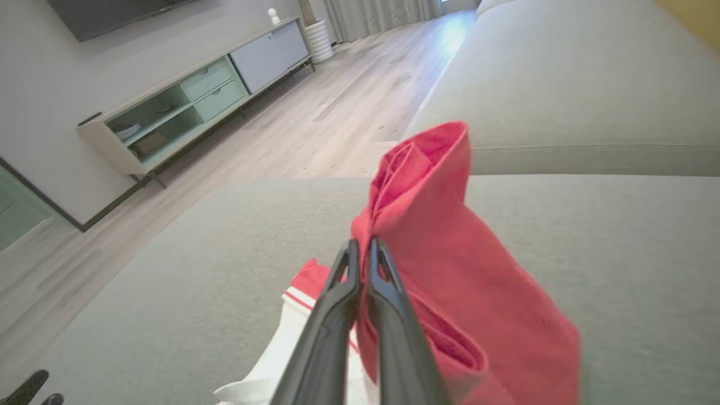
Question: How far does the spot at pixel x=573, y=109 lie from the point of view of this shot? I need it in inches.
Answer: 16.7 in

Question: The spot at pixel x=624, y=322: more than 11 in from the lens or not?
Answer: No

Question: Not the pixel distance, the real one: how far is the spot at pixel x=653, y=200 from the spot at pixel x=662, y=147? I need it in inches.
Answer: 7.1 in

